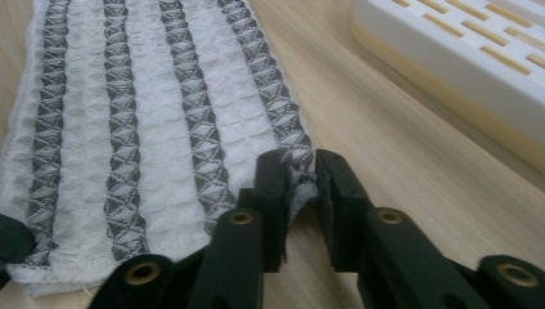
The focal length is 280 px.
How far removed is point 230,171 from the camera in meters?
0.10

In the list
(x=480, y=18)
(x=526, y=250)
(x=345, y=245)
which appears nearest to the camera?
(x=345, y=245)

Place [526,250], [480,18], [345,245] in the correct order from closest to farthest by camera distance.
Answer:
1. [345,245]
2. [526,250]
3. [480,18]

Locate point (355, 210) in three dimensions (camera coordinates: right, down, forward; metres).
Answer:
(0.021, 0.014, 0.069)

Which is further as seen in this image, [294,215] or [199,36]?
[199,36]

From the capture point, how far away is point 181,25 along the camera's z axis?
0.16 meters

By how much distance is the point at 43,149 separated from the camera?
12.6 centimetres

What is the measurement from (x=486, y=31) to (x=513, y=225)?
9.0 centimetres

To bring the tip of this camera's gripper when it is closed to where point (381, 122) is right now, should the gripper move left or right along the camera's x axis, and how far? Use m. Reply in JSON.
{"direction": "right", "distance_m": 0.040}

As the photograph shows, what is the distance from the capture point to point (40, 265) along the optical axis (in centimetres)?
10.1

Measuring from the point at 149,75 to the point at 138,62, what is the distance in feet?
0.04

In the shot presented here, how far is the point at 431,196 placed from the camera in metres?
0.11

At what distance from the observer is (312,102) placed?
0.13m

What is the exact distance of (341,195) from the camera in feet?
0.23

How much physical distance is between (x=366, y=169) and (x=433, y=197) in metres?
0.03

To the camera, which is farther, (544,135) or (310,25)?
(310,25)

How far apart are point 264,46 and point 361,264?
0.375 ft

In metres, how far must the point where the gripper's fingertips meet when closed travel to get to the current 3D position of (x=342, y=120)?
0.04

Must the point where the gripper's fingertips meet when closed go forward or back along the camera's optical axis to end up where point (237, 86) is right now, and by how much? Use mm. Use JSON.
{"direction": "forward", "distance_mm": 21}

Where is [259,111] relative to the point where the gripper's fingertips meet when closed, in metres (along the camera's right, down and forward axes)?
(-0.014, -0.025, 0.007)

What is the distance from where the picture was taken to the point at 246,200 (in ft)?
0.26

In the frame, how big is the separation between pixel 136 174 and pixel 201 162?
0.03m

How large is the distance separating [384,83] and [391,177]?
0.162ft

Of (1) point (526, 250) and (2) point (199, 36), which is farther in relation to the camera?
(2) point (199, 36)

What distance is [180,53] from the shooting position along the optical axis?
149 millimetres

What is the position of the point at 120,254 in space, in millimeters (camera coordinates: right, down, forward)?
(-49, 32, 90)

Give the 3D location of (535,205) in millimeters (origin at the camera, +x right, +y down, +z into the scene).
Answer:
(96, 19, 102)
